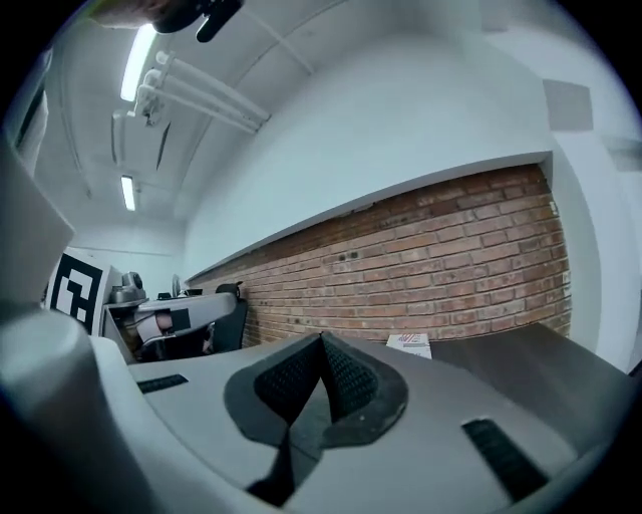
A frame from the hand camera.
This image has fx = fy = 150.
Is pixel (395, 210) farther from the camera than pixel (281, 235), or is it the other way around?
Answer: pixel (281, 235)
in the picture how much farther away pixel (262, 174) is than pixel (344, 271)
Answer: 0.291 metres
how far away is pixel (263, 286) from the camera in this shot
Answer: 1.193 metres
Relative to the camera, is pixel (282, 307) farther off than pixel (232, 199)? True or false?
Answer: false
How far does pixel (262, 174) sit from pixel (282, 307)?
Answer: 1.055 metres
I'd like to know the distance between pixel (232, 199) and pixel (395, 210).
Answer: 1.530 metres
